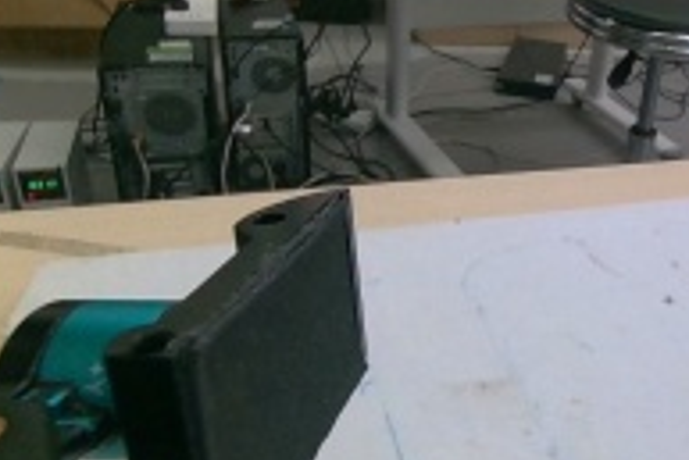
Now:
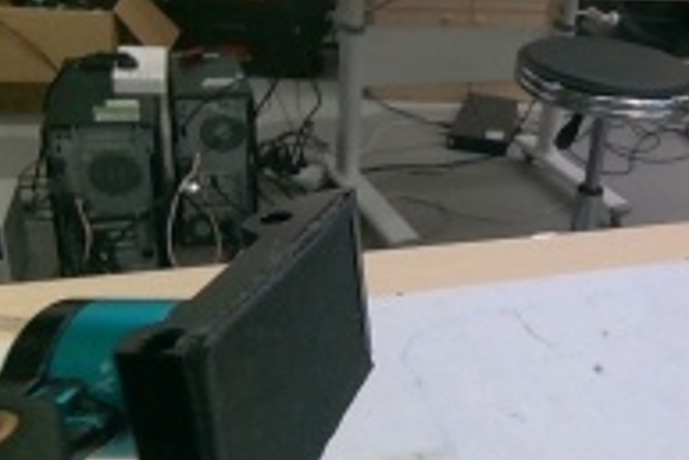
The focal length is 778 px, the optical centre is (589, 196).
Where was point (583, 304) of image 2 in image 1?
[650, 234]
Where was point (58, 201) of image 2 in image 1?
[117, 142]
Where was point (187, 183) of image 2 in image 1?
[240, 125]
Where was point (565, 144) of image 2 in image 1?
[617, 84]
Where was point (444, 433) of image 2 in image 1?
[508, 362]
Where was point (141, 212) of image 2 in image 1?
[196, 153]
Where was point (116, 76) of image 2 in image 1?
[168, 18]
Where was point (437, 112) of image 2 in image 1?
[485, 56]
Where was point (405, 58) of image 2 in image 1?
[453, 0]
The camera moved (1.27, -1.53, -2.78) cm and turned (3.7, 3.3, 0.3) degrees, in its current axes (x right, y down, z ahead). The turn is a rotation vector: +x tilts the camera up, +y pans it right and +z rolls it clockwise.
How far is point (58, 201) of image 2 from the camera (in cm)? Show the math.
Match in image 1: (117, 142)
Lens distortion: small
With the camera's turn undone = (117, 142) rotated by (-3.7, -3.3, -0.3) degrees = (54, 194)
Disparity in y = 194 - 201 = -7 px, too small to triangulate
Estimated depth ≈ 132.7 cm
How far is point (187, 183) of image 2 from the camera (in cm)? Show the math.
Match in image 1: (240, 125)
Lens distortion: small
With the camera's turn undone = (240, 125) rotated by (-3.7, -3.3, -0.3) degrees = (186, 176)
Disparity in y = 176 - 183 = -7 px, too small to triangulate
Estimated depth ≈ 147.2 cm
